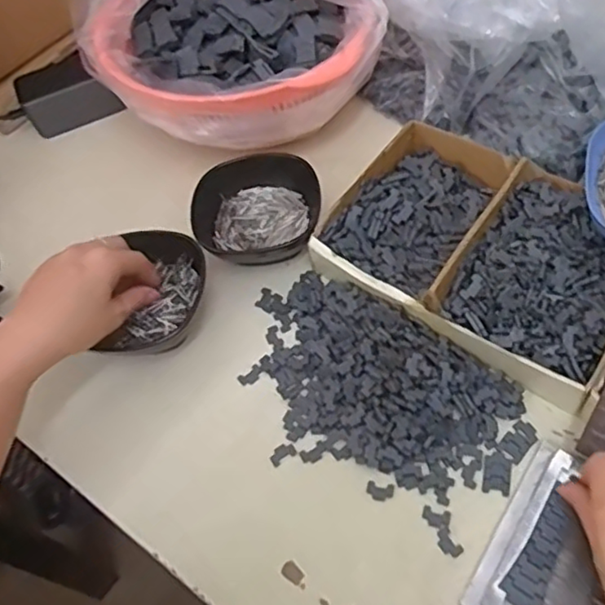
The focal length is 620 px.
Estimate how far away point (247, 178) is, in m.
0.52
